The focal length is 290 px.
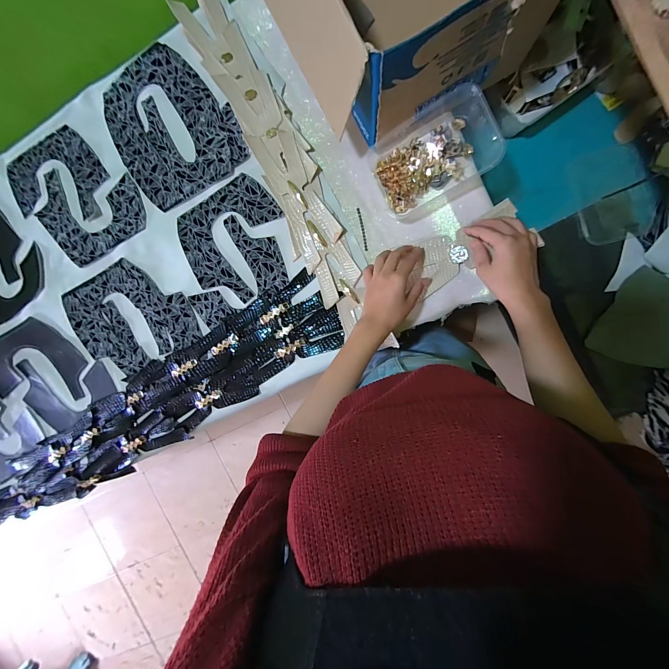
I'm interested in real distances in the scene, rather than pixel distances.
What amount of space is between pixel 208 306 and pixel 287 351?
0.548ft

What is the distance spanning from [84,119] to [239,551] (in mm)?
720

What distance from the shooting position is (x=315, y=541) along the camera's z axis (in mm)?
173

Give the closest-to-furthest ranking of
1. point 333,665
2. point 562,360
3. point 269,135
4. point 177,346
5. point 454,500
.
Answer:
1. point 333,665
2. point 454,500
3. point 562,360
4. point 269,135
5. point 177,346

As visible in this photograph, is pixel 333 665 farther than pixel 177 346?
No

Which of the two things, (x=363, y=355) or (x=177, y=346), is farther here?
(x=177, y=346)

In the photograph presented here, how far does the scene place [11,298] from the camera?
0.563 metres

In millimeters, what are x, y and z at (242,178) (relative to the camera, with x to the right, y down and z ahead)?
(-156, -264, 490)

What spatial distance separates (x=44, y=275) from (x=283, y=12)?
0.595 m

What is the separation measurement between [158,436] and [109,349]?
191 mm

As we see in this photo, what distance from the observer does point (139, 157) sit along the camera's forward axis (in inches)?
19.66

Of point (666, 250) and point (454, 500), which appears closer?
point (454, 500)

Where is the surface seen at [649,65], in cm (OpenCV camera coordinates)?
(35.5, -30.3, 32.4)

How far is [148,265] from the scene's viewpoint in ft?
1.712

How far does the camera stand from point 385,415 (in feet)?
0.774

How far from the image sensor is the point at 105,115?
498 mm

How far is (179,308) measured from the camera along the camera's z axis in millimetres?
531

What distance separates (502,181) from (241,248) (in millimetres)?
529

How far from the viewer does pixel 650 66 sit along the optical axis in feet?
1.061

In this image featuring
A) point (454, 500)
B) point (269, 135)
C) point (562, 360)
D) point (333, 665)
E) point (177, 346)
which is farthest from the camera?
point (177, 346)

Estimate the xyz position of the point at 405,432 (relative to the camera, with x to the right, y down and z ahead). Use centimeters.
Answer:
(5.1, 7.0, 20.7)

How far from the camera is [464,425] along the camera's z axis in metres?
0.198

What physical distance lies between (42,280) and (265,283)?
431 mm
